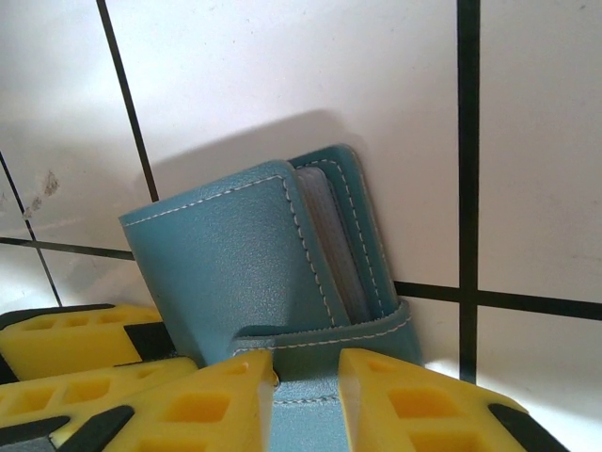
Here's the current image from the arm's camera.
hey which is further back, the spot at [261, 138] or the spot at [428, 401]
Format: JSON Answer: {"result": "spot at [261, 138]"}
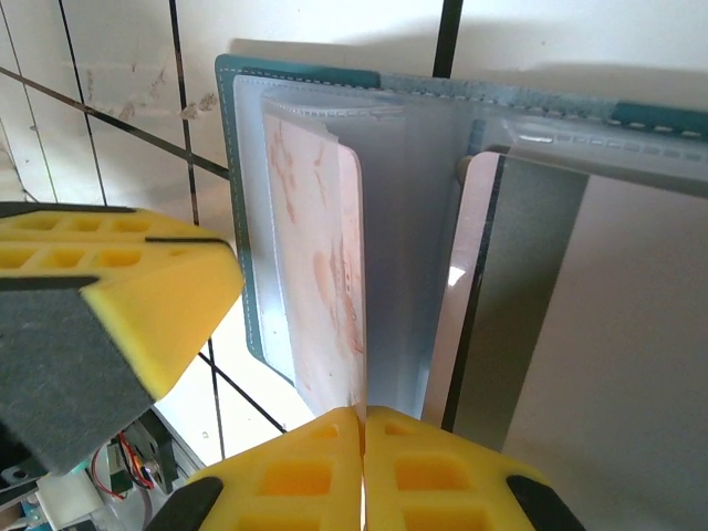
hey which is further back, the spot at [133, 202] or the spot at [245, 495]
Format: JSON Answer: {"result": "spot at [133, 202]"}
